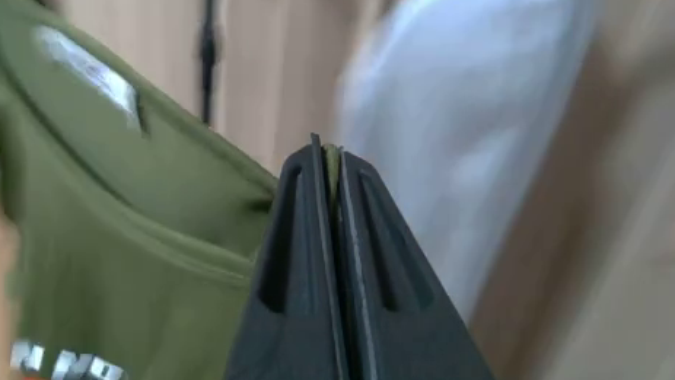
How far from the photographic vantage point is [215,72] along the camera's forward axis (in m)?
0.85

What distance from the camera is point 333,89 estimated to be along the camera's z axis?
2.419 ft

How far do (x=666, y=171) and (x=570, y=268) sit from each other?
0.562 ft

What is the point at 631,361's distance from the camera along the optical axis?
2.177 ft

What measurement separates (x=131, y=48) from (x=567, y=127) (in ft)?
2.76

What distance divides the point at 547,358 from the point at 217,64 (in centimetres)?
72.4

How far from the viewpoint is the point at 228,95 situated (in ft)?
2.88

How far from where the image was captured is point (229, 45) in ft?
2.71

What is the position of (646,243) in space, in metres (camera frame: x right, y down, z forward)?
(0.366, 0.064, 0.595)

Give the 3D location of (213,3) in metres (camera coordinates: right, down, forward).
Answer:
(-0.210, -0.317, 0.786)

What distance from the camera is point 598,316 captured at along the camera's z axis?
66.7 centimetres

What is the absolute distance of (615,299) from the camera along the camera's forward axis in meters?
0.64

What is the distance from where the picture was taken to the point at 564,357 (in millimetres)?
723

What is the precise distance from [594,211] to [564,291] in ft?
0.43

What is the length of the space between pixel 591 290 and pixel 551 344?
11.6cm

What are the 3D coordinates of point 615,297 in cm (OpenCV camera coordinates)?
(35.7, 13.9, 64.2)

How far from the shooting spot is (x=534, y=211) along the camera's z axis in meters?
0.65

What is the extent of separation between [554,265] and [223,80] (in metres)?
0.62
